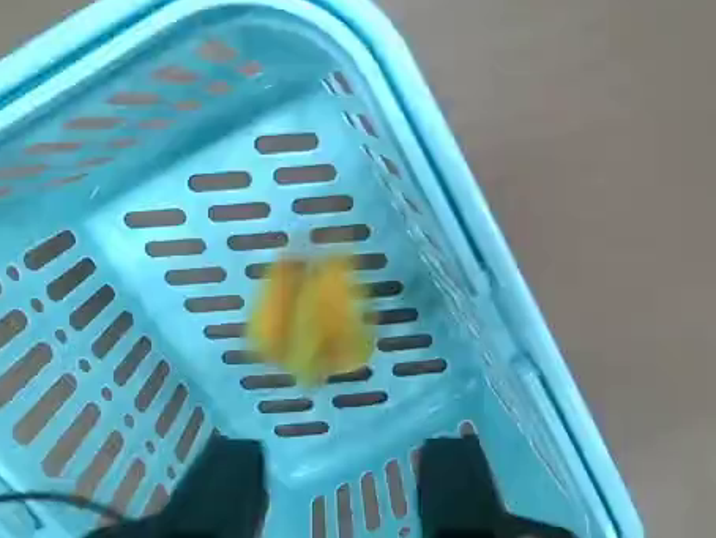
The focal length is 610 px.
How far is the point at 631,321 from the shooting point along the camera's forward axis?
0.420 meters

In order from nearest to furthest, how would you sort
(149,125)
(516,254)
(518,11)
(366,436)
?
(149,125), (518,11), (516,254), (366,436)

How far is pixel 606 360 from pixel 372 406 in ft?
0.557

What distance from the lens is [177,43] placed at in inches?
7.81

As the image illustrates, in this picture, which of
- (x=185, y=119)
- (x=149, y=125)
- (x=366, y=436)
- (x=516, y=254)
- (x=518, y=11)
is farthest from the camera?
(x=366, y=436)

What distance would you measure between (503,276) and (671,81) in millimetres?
243

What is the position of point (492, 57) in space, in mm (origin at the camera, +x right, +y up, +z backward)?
(81, 127, -361)

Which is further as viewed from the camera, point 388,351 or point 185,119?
point 388,351

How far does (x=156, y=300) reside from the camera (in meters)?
0.397

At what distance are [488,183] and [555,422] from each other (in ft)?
0.621

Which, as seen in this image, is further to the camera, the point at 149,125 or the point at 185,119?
the point at 185,119

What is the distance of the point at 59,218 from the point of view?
350 millimetres

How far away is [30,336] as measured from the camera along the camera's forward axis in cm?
29.3

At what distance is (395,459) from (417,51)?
0.265m

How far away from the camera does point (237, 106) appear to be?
35.4 centimetres

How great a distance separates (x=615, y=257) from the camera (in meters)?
0.405

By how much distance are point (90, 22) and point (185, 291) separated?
232 millimetres

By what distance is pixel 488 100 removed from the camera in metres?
0.369

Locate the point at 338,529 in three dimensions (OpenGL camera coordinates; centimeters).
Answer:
(-1.2, -16.8, -39.4)

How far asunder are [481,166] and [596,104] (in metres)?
0.080

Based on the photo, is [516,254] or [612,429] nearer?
[516,254]

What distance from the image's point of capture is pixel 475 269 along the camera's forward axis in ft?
0.704

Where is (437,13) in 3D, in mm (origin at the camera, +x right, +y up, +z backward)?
(47, 149, -353)
